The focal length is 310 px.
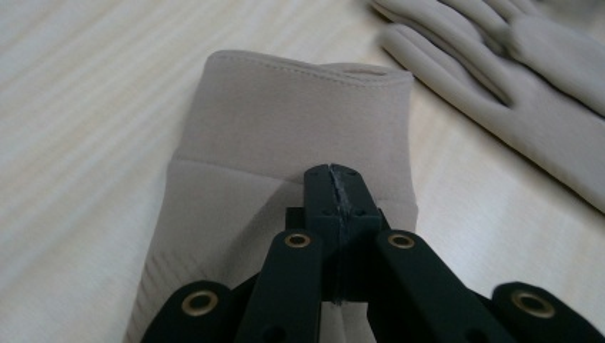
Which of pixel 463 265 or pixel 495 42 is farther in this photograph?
pixel 495 42

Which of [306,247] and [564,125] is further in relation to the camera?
[564,125]

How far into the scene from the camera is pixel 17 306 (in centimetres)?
9.6

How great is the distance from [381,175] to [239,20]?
10.0 centimetres

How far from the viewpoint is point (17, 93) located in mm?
120

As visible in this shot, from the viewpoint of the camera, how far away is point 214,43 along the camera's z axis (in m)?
0.139

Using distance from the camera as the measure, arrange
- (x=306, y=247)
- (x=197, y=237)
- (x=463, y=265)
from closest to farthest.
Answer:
(x=306, y=247)
(x=197, y=237)
(x=463, y=265)

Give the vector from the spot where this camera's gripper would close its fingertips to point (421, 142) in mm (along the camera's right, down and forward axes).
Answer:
(41, -20, 19)

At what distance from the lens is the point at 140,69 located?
13.0cm

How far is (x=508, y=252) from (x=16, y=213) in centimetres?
18.0

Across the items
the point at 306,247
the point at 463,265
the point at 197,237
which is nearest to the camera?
the point at 306,247

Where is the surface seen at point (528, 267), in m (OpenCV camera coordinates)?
(0.088, 0.037, 0.119)

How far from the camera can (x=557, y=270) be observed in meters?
0.120

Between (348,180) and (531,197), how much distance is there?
0.091 meters

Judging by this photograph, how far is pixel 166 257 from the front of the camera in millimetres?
87

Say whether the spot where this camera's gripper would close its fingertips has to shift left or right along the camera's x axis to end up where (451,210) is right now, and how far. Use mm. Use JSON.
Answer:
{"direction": "right", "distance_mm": 50}

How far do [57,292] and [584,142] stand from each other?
0.219 meters

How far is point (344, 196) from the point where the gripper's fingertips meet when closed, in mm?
28

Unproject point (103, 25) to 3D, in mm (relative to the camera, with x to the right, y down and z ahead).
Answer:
(-88, -65, 136)

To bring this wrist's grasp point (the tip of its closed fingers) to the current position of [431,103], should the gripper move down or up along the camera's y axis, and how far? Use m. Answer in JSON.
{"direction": "up", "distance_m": 0.039}

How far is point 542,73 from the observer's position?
14.5 cm

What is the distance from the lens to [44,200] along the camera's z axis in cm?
10.7

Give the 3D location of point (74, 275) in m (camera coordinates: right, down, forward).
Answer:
(-0.074, 0.034, 0.100)

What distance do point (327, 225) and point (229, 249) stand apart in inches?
1.26

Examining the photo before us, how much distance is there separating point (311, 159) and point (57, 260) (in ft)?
0.297

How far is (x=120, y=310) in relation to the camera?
98 millimetres

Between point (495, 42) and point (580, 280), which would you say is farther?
point (495, 42)
